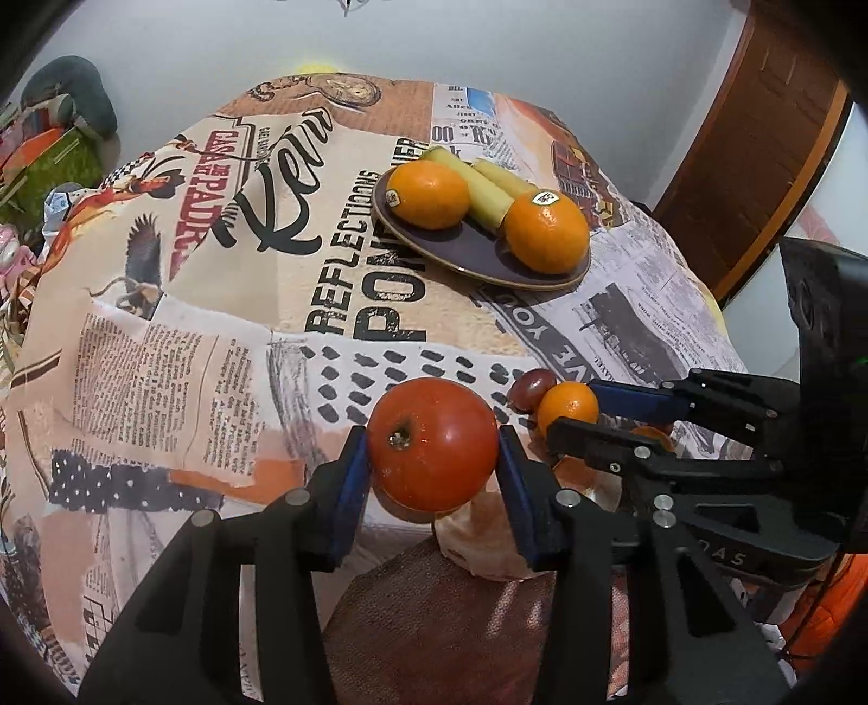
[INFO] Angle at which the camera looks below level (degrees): 52
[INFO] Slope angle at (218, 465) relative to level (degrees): 0
